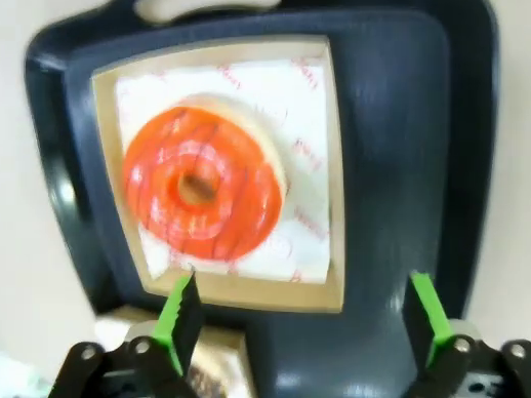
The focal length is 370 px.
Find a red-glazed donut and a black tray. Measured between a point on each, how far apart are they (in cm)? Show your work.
Red-glazed donut: at (204, 176), depth ≈ 18.7 cm
Black tray: at (409, 31), depth ≈ 17.3 cm
Difference in the image plane ≈ 12.8 cm
Depth difference = 18.7 - 17.3 = 1.4 cm
Straight-line distance = √(difference in the image plane² + depth difference²) = √(12.8² + 1.4²) = 12.9 cm
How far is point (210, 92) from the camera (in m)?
0.194
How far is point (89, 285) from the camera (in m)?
0.269
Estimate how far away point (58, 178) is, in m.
0.238
